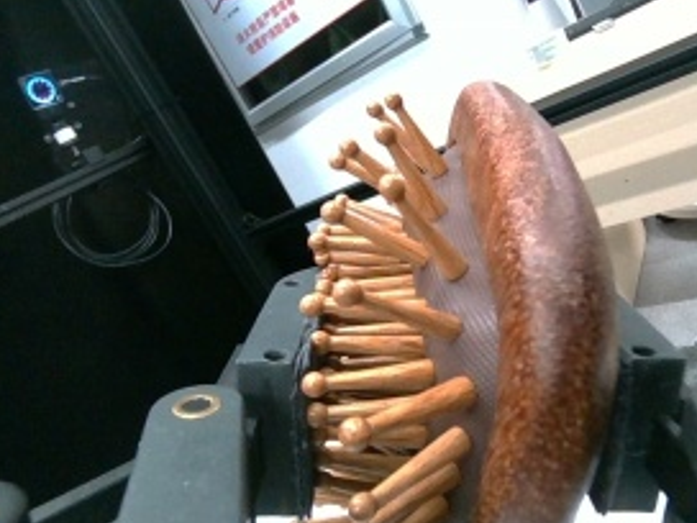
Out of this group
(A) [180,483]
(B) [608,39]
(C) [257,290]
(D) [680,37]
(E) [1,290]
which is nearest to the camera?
(A) [180,483]

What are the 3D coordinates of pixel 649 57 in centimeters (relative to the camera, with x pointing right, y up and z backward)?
(47.1, 31.9, -84.4)

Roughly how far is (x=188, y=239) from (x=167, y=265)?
87 mm

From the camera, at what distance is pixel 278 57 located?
1483 mm

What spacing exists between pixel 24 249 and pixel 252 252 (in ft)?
1.679

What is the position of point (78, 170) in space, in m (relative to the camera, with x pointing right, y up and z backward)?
(-0.614, 0.207, -1.320)

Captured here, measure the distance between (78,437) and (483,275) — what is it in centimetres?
142.0

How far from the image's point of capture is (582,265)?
2.79 inches

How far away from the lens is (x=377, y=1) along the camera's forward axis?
1283 mm

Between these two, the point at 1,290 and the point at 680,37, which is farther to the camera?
the point at 1,290

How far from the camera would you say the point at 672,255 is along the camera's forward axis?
1621mm

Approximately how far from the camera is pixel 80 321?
4.393ft

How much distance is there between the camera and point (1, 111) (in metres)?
1.254

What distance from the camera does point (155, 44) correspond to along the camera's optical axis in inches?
55.01

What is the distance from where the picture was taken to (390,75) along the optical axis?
53.37 inches

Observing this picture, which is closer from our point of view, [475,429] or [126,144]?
[475,429]

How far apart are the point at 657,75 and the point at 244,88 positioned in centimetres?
108.8

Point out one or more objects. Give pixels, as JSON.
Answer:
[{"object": "hairbrush", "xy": [488, 355]}]
